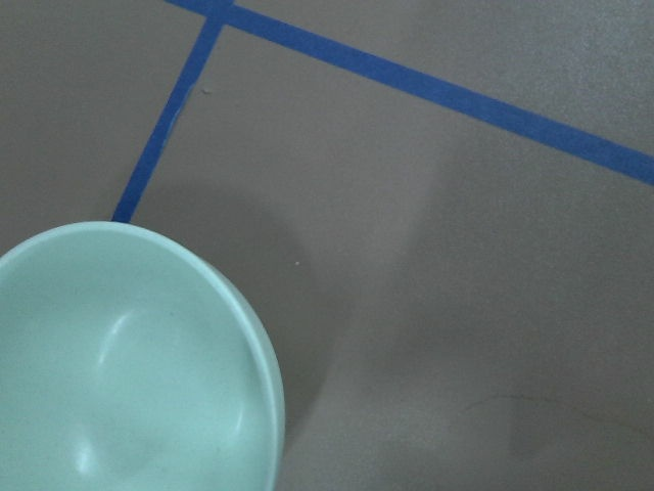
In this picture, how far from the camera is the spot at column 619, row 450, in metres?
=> around 0.172 meters
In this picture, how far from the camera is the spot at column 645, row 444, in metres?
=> around 0.170 meters
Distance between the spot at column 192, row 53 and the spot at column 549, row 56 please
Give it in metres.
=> around 0.159 meters
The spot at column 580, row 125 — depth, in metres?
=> around 0.184 meters
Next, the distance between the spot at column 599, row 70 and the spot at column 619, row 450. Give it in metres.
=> around 0.144 meters
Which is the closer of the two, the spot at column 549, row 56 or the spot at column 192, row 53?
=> the spot at column 549, row 56
